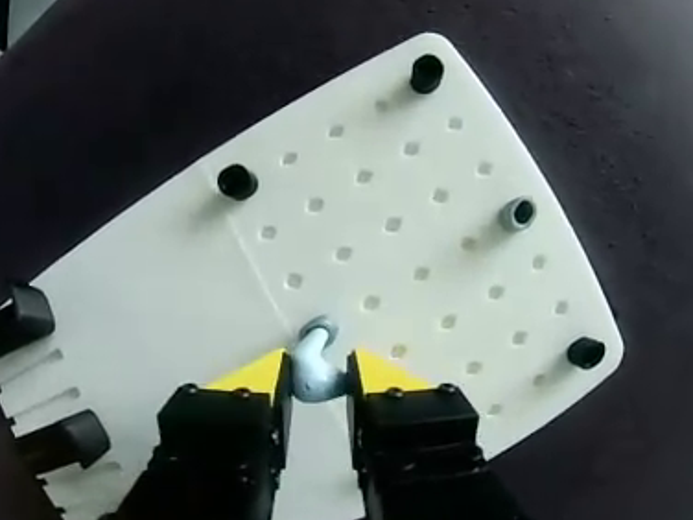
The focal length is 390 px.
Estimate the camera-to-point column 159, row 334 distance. 14.3 centimeters
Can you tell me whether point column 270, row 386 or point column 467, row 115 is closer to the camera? point column 270, row 386
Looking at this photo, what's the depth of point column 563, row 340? 13.2 centimeters
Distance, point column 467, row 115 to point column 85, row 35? 21.3 centimeters
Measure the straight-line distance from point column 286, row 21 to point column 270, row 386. 14.9 centimeters
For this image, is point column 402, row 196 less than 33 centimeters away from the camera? yes
